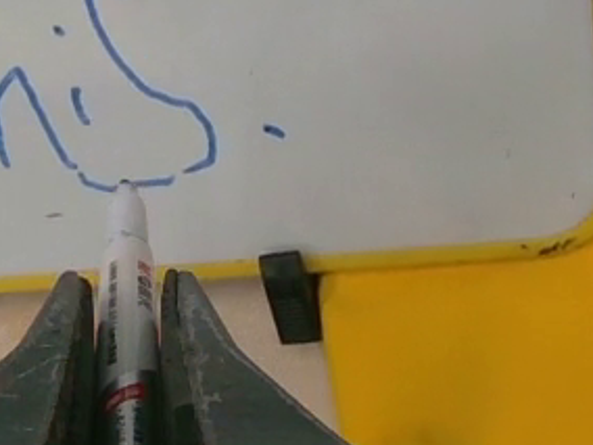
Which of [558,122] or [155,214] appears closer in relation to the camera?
[558,122]

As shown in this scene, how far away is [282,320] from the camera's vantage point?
0.291m

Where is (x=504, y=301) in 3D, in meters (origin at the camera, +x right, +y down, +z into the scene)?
(0.058, 0.022, 0.271)

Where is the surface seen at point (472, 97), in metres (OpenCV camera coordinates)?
(0.047, -0.034, 0.254)

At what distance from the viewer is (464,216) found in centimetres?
27.2

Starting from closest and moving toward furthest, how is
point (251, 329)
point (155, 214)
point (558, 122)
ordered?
1. point (558, 122)
2. point (155, 214)
3. point (251, 329)

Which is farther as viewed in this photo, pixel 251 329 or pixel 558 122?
pixel 251 329

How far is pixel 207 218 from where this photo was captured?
28.6 centimetres

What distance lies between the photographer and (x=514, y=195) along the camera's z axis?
0.875ft

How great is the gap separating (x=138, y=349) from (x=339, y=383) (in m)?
0.179

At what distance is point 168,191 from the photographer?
28.4cm

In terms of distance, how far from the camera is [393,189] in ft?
0.890

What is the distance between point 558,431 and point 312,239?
86 millimetres

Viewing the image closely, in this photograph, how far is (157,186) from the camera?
0.931 ft

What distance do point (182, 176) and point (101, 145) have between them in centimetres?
2.8

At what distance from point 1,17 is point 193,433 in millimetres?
217

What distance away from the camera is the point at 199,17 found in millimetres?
255

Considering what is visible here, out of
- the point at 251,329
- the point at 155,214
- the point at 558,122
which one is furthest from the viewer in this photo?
the point at 251,329

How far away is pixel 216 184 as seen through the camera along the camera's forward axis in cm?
28.0

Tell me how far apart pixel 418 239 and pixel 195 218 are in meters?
0.069

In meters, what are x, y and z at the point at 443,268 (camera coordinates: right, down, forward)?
(0.043, 0.013, 0.282)

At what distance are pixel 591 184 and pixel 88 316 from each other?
0.605ft
